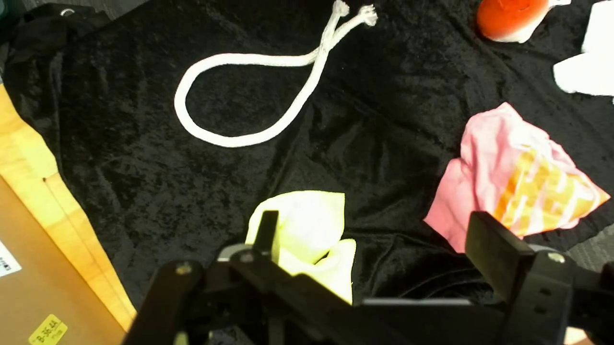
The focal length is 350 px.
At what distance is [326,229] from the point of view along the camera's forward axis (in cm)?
46.9

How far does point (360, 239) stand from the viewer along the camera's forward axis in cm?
48.7

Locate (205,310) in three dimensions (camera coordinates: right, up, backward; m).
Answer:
(-0.032, -0.042, -0.110)

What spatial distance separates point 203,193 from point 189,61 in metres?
0.185

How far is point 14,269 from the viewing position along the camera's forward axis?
391mm

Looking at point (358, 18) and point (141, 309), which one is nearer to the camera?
point (141, 309)

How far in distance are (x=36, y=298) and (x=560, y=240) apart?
66.4 centimetres

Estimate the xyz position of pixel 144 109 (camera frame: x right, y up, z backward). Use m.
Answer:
(-0.227, 0.089, -0.486)

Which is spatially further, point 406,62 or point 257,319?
point 406,62

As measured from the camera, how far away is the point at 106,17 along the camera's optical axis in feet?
4.289

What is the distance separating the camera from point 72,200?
48.5cm

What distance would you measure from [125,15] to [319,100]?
0.291 m

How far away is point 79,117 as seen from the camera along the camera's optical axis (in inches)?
19.05

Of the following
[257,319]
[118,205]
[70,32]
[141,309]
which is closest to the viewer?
[141,309]

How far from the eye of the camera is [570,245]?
0.495 metres

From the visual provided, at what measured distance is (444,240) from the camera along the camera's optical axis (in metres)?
0.489

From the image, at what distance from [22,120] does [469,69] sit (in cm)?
62.1

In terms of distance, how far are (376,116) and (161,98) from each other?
300 millimetres

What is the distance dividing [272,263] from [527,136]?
41.2 cm

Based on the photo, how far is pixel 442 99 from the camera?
49.6 centimetres

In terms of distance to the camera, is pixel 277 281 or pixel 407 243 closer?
pixel 277 281

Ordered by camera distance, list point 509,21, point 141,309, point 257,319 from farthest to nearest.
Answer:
point 509,21, point 257,319, point 141,309

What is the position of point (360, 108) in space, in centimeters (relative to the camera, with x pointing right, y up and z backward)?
(7.2, 9.3, -49.2)
